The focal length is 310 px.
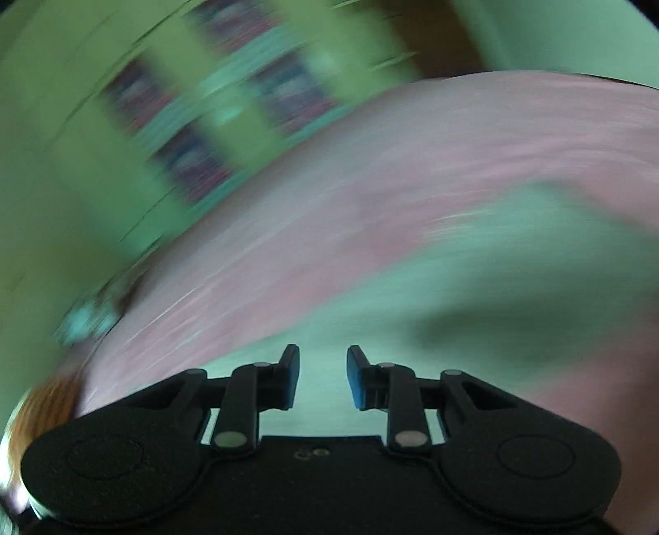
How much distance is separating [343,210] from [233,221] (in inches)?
17.88

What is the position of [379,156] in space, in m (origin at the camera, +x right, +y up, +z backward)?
(0.096, 0.221, -0.515)

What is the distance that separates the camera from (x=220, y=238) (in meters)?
0.736

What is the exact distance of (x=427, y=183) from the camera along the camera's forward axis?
34.9 cm

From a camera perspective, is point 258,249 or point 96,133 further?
point 96,133

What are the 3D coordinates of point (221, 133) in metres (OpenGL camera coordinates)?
(-0.592, 0.842, -1.560)

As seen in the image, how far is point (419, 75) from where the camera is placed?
1.863 meters

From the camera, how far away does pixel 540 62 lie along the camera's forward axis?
4.698 ft

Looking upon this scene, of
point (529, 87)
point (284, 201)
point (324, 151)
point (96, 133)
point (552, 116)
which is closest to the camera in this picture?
point (552, 116)

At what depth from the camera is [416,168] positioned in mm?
393

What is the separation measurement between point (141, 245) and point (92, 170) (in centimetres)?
63.3

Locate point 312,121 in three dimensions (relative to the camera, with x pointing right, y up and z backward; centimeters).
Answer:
(-7.2, 91.0, -160.7)

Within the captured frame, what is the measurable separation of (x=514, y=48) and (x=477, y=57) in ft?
1.110

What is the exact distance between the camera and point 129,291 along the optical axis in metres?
1.063

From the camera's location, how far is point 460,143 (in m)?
0.371

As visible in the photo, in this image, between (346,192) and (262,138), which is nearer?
(346,192)

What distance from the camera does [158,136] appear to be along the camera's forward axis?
1.486m

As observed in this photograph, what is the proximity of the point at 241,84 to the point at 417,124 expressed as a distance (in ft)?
4.452

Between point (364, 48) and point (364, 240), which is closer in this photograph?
point (364, 240)

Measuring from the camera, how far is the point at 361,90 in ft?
5.070

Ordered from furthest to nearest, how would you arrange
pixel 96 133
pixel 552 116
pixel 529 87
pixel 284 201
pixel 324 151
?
pixel 96 133 → pixel 324 151 → pixel 284 201 → pixel 529 87 → pixel 552 116

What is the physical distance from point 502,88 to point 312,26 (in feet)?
4.667

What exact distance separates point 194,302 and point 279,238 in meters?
0.201
